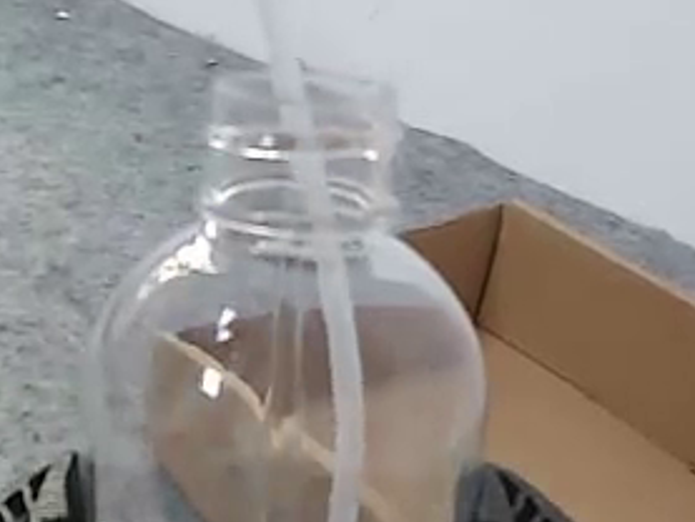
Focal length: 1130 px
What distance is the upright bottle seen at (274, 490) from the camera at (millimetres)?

Its depth is about 127 millimetres.

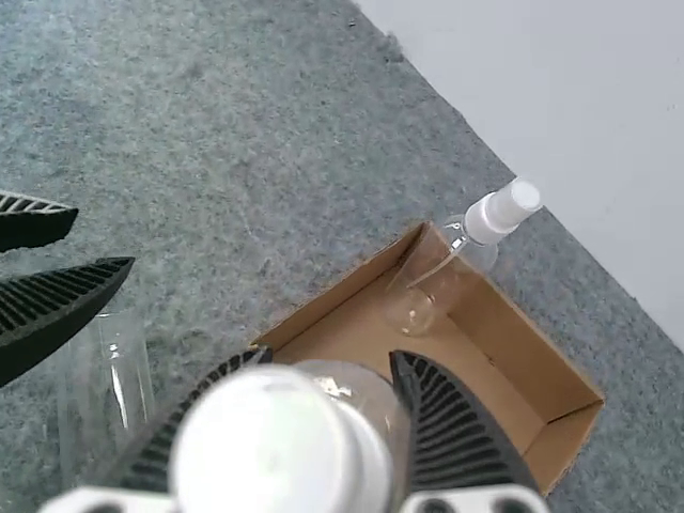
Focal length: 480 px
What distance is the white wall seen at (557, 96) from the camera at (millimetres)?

Its depth is about 417 millimetres.

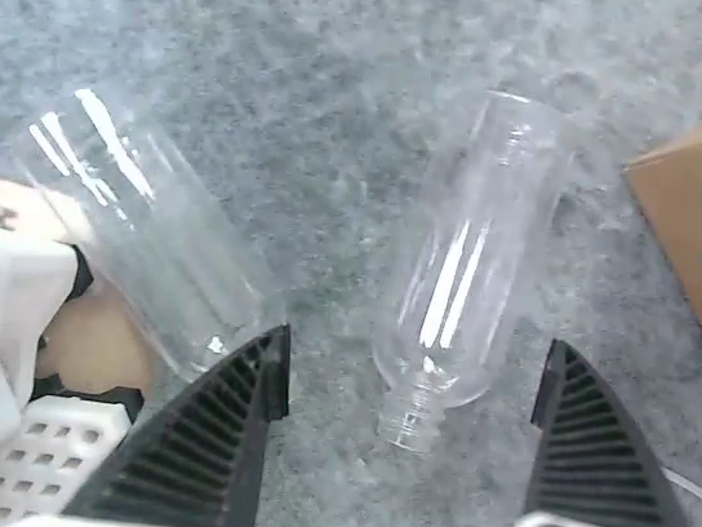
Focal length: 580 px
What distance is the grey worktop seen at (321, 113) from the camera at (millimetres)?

Its depth is about 215 millimetres.

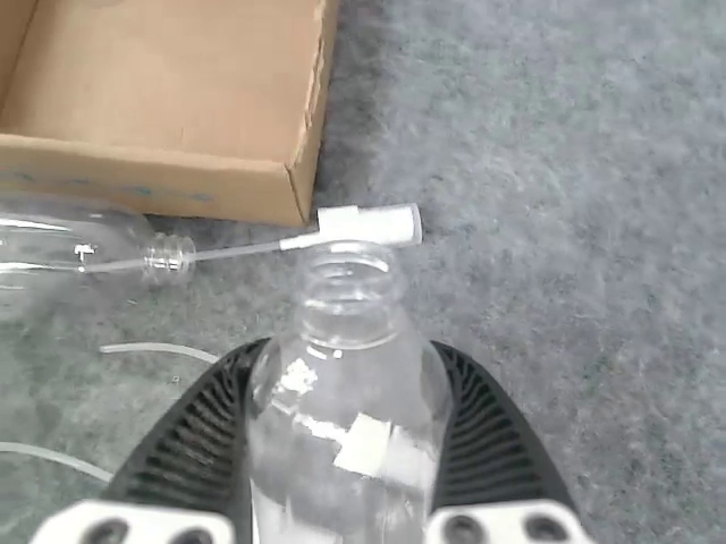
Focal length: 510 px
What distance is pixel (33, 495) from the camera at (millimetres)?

Its depth is about 200 millimetres.

